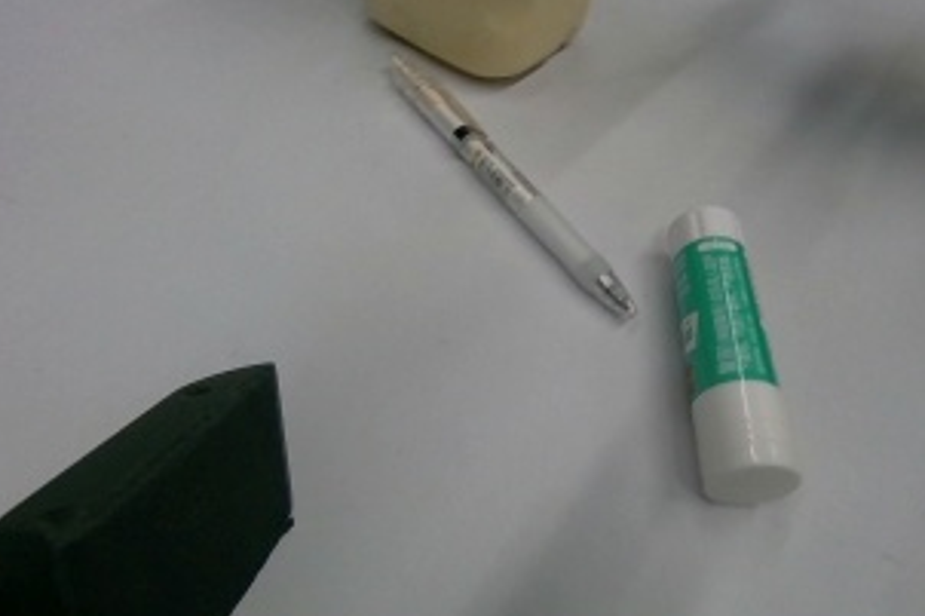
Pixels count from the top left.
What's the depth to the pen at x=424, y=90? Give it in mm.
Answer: 255 millimeters
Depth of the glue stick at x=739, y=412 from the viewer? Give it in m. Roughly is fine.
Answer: 0.18 meters
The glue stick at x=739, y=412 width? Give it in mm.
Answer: 23 millimeters
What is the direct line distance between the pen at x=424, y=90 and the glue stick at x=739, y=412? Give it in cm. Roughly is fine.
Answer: 17 centimeters
